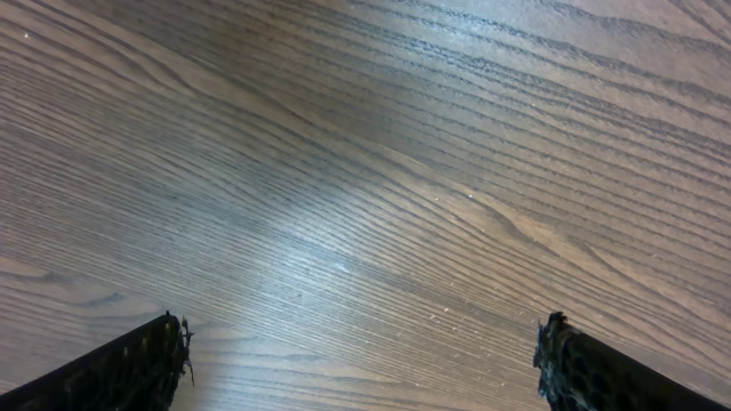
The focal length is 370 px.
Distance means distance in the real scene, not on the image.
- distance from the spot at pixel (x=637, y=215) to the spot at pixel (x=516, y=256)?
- approx. 75 mm
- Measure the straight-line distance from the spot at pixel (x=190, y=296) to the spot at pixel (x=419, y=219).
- approx. 157 mm
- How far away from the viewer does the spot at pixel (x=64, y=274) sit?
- approx. 231 mm
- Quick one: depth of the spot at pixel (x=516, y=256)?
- approx. 235 mm
